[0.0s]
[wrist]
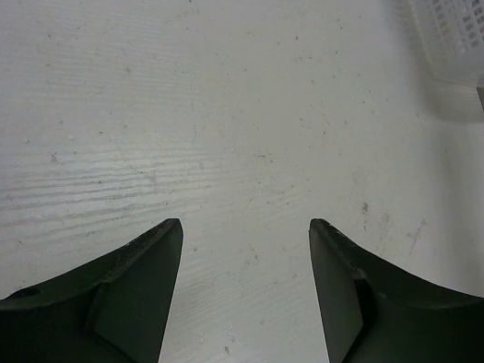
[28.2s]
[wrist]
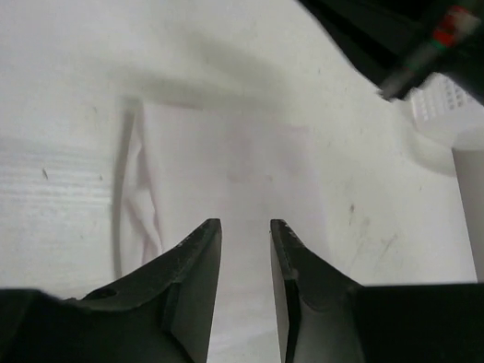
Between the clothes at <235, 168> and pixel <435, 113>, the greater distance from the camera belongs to pixel <435, 113>.
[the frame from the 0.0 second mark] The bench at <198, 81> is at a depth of 23.7 centimeters.
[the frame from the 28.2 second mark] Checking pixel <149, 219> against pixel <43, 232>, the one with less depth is pixel <43, 232>.
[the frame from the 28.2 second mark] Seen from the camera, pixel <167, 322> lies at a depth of 6.7 centimeters.
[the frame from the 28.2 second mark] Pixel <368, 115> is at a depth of 46.4 centimeters.
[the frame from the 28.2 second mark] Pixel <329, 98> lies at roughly 40.9 centimeters from the camera.
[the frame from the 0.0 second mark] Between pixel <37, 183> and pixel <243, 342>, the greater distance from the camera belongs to pixel <243, 342>.
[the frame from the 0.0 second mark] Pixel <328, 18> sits 34.7 centimeters from the camera.
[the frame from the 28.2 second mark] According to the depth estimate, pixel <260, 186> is 30.5 centimeters from the camera.
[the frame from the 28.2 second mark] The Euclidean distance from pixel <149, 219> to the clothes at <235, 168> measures 8.6 centimeters.
